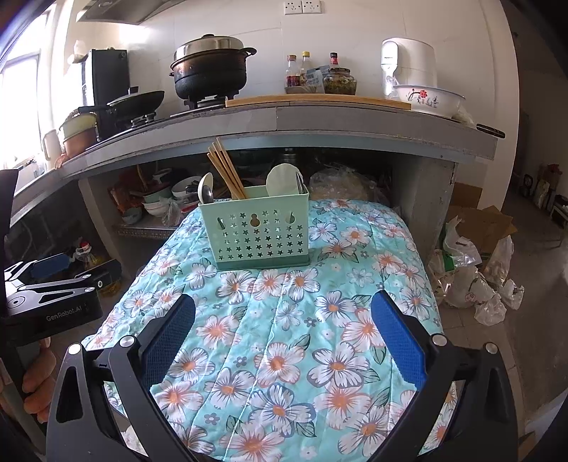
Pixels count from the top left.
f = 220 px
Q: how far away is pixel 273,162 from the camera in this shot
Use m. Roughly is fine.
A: 1.00m.
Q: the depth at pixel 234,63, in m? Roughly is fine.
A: 0.56m.
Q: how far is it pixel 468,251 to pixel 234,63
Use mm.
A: 1057mm.
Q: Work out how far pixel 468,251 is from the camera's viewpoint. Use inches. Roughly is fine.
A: 23in.
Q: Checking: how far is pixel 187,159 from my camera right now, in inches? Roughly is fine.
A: 46in.
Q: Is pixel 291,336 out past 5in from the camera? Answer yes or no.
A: Yes.
